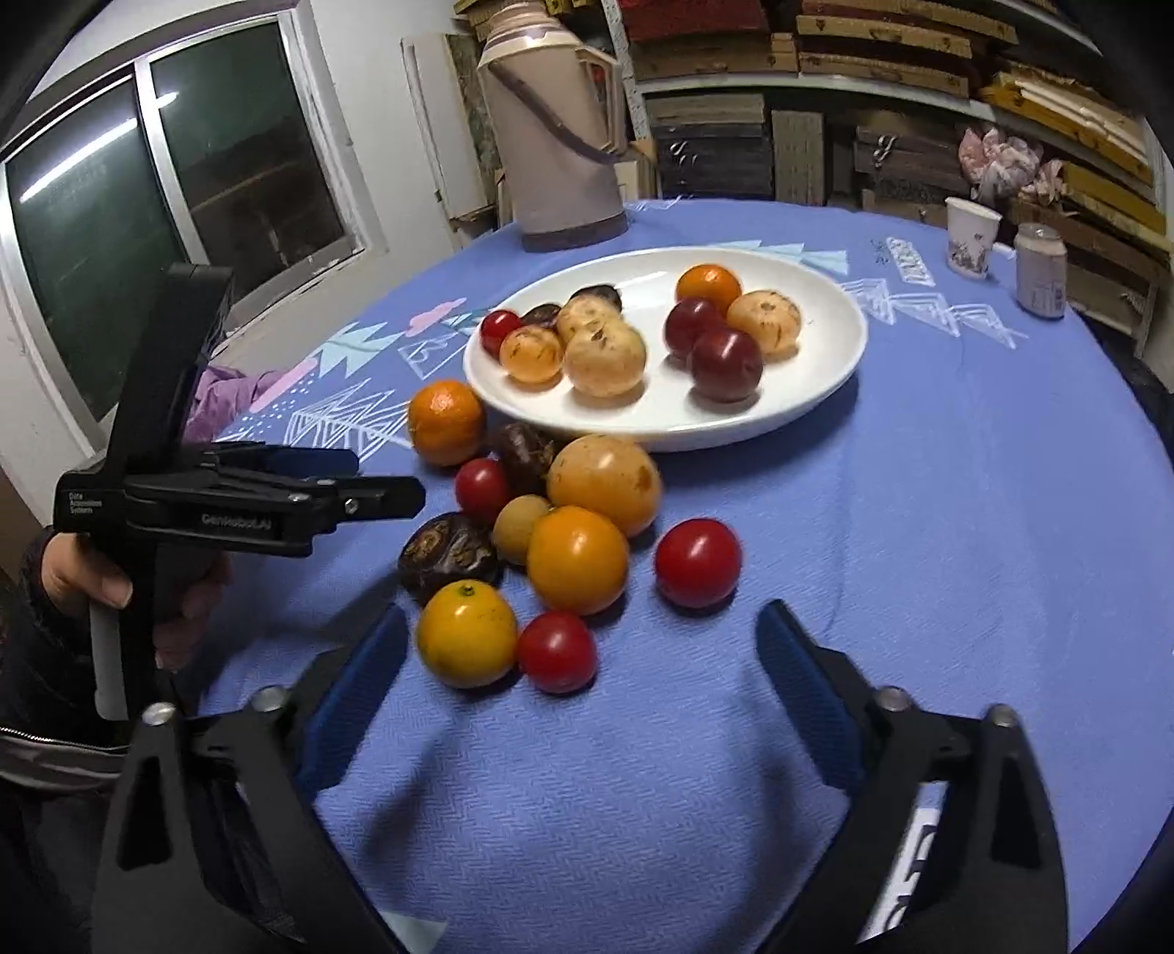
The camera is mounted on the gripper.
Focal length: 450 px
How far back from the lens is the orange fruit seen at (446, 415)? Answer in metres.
0.226 metres
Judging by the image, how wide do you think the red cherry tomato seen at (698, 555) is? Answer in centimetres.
3.0 centimetres
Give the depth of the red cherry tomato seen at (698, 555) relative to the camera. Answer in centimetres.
14.7 centimetres
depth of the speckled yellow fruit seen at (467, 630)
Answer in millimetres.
136 millimetres
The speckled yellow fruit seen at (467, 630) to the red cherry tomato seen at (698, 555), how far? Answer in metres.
0.080 metres
